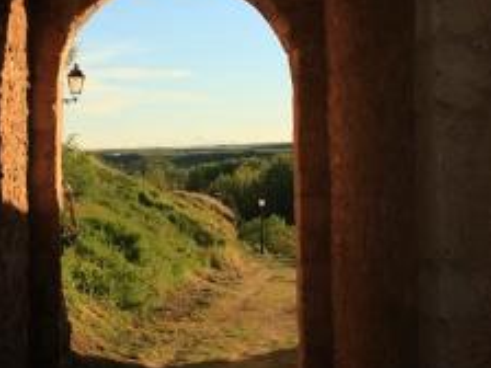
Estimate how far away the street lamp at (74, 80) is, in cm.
758.6
